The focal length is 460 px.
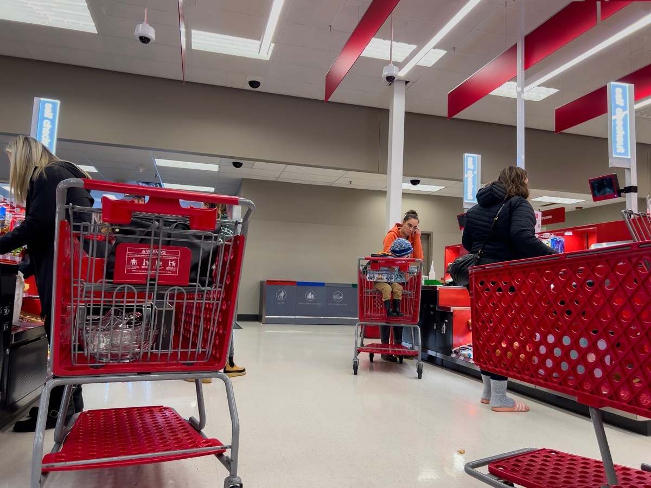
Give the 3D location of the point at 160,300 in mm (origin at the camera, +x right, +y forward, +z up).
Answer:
(-514, 1425, -177)

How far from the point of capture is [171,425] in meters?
1.73

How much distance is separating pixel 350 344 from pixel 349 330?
103 inches

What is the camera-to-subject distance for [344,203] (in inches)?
440

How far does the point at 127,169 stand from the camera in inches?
394

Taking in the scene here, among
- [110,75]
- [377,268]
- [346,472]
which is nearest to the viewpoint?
[346,472]

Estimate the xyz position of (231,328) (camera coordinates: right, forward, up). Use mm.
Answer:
(-305, 1489, -277)

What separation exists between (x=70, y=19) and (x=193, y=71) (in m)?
1.70

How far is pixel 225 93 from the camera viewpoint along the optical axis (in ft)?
24.1

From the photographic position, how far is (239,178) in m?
10.5

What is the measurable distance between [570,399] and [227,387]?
2470mm

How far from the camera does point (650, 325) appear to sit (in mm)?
1054

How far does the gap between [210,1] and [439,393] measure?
15.8 ft

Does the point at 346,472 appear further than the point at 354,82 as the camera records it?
No

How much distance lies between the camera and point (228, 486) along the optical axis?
136 centimetres

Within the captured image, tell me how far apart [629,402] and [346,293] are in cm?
926

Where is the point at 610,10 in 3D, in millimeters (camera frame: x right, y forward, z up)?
(2515, 4035, 2069)

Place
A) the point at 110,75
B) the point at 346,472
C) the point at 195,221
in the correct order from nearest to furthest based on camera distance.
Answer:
the point at 195,221
the point at 346,472
the point at 110,75

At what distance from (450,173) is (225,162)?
4.43 metres

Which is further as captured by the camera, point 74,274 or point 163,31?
point 163,31

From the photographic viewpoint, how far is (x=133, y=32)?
5.82 m

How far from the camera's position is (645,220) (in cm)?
177

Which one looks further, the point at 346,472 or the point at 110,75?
the point at 110,75
